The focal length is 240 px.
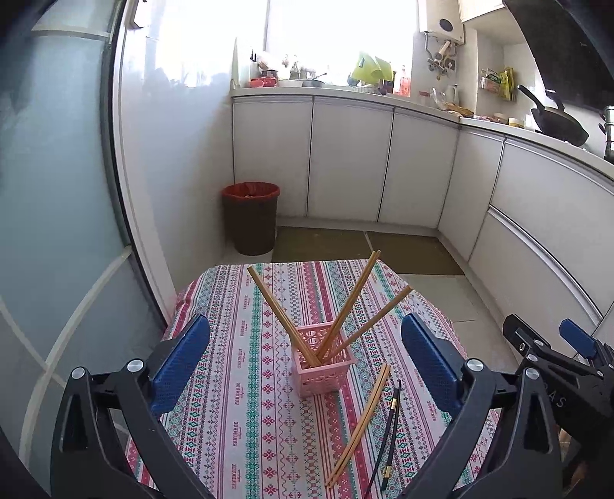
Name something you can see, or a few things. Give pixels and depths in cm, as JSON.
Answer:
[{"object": "cloth-covered counter", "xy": [237, 384], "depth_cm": 33.5}, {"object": "pink basket", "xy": [322, 359], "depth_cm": 33.3}]

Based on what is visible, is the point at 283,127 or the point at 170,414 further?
the point at 283,127

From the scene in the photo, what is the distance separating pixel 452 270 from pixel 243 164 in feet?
4.057

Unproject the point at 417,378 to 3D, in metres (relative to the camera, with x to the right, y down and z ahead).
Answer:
(0.199, 0.230, 0.350)

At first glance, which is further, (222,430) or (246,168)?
(246,168)

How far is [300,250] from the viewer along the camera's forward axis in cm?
118.1

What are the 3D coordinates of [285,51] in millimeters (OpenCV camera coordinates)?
(-160, -1456, 1270)

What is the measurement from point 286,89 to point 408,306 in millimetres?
1045

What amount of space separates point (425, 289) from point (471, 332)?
0.298 m

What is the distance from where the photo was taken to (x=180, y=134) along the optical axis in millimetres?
600

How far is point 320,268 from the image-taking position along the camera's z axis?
602 millimetres

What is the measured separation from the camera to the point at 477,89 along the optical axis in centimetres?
98.4

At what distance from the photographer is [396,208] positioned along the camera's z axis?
49.95 inches

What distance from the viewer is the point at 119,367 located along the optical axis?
0.267m

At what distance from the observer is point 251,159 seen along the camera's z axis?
3.746 feet

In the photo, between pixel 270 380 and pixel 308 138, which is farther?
pixel 308 138

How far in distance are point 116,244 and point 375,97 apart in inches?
46.03

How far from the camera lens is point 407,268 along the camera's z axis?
1.091m
